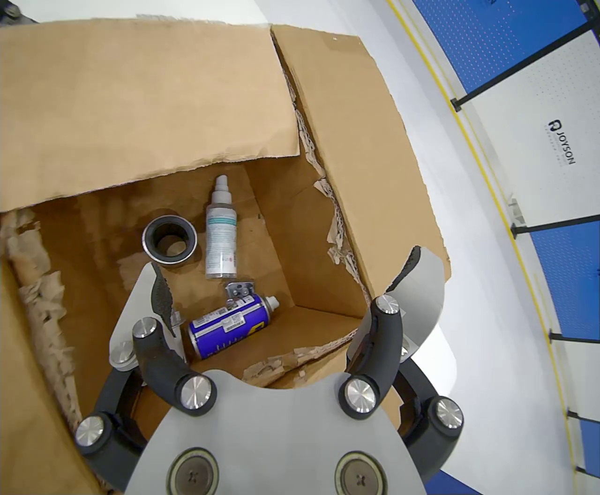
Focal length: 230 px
In this image, the depth of pixel <210, 290> is roughly 1.0 feet.
Taking depth into account, pixel <139, 243> and pixel <491, 87> are 9.4 feet apart.
Given pixel <344, 102> and pixel <528, 275>, the farther one from the lens is pixel <528, 275>.
The distance from the camera to pixel <139, 243> comes out to 0.9 feet.
From the viewpoint of this photo, pixel <470, 339> is 5.3 feet away.
The 3D distance between pixel <508, 363> and pixel <470, 339> comes to 2.3 feet.
Pixel <491, 87> has a depth from the camera of 6.0 feet.
The scene depth at pixel <508, 363> is 6.0 feet.
